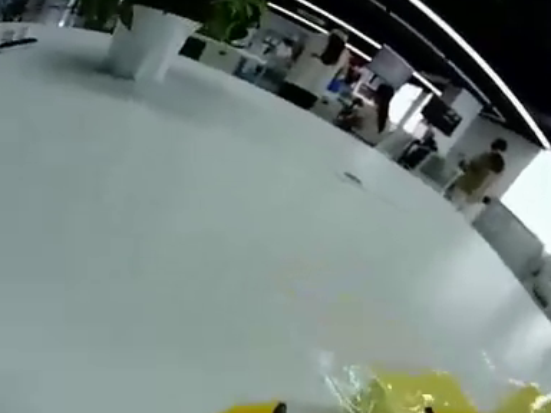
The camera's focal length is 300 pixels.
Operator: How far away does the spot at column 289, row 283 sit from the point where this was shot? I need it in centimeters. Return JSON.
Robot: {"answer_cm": 21.5}
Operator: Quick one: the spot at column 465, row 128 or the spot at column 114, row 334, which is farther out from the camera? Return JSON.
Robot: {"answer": "spot at column 465, row 128"}
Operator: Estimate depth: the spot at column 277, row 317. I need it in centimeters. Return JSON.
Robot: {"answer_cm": 18.0}
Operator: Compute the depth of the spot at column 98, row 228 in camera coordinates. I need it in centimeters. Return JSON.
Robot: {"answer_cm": 17.2}
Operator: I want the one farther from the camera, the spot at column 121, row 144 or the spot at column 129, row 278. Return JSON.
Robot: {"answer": "spot at column 121, row 144"}
